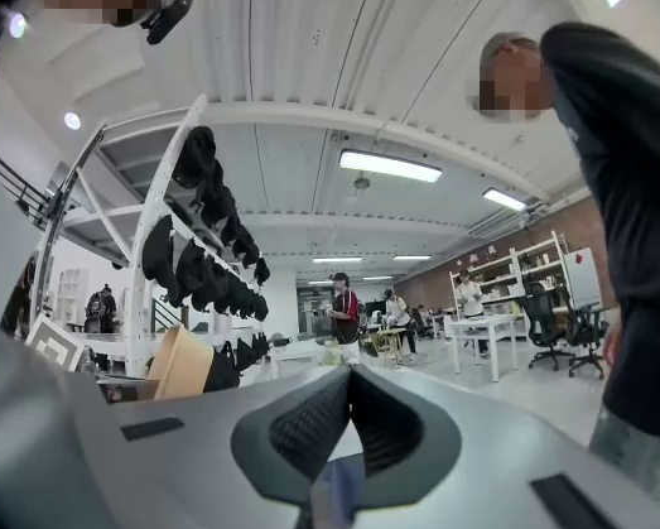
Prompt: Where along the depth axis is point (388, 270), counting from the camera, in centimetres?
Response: Roughly 514.6 cm from the viewpoint.

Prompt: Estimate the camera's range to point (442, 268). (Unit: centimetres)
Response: 488.0 cm, roughly.

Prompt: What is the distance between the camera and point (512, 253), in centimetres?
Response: 284.7 cm.

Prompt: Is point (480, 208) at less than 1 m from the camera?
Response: no

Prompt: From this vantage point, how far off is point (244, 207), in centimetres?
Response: I'd say 291.3 cm.

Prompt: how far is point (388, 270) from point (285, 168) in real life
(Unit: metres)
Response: The distance is about 3.895 m.

